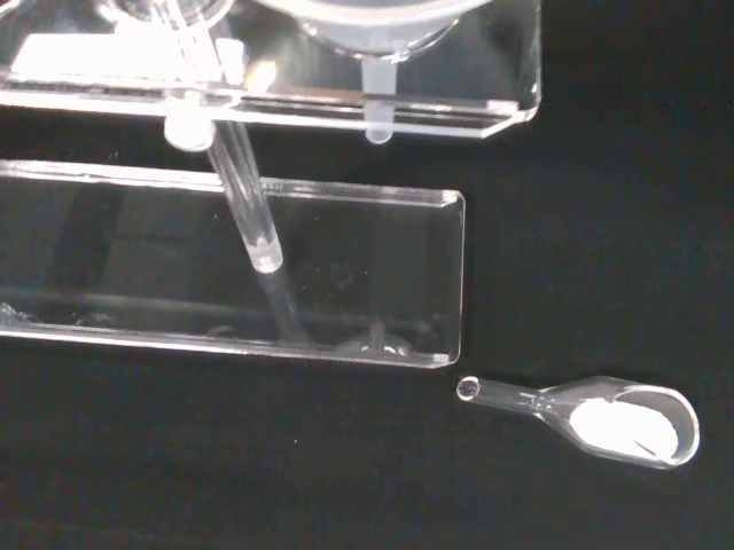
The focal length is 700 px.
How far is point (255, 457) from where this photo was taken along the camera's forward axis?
0.322 m

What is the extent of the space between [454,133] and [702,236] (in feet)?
0.788

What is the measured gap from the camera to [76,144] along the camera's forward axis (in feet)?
1.278

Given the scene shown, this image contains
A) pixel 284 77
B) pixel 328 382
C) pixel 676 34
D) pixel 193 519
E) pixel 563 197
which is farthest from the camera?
pixel 676 34

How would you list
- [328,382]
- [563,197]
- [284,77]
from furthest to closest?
1. [563,197]
2. [328,382]
3. [284,77]

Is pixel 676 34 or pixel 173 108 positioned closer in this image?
pixel 173 108

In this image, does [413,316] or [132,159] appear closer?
[413,316]

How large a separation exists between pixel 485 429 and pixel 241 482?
0.114 m

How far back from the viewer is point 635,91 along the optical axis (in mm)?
404

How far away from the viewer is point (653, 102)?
15.81 inches

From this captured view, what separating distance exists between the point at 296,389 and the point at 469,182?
145 mm

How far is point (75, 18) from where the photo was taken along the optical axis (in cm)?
18.9

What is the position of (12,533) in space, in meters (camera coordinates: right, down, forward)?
(-0.157, 0.113, 0.310)

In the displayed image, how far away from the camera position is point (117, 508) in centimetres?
31.4

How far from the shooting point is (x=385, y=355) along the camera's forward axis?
1.117 feet

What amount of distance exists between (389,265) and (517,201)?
0.259ft

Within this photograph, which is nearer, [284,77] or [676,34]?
[284,77]

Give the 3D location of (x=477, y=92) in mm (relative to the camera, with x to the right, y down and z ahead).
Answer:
(27, -46, 177)

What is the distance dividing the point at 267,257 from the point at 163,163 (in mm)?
92

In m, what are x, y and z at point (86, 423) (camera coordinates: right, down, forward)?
(-0.132, 0.069, 0.329)

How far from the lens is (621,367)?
1.112ft

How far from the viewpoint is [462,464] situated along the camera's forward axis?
320 mm

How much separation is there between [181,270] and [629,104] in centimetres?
26.4
